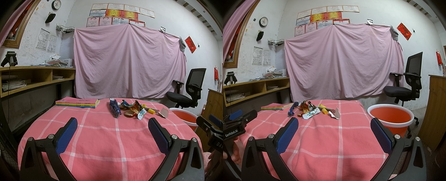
The pink sheet seen at (125, 62) lies at a distance from the white sachet seen at (141, 114) of about ninety-four centimetres.
For the white sachet seen at (141, 114) versus the pink checked tablecloth seen at (97, 139), closer to the camera is the pink checked tablecloth.
The pink sheet seen at (125, 62) has a depth from the camera of one hundred ten centimetres.
The blue crumpled wrapper seen at (114, 110) is at a depth of thirty-one centimetres.
Along the optical axis, the yellow cap seen at (151, 110) is offset behind the surface at (104, 127) by nine centimetres.
The surface at (182, 112) is at a depth of fifty centimetres.
The range from the camera to the surface at (163, 92) is one hundred eighteen centimetres.
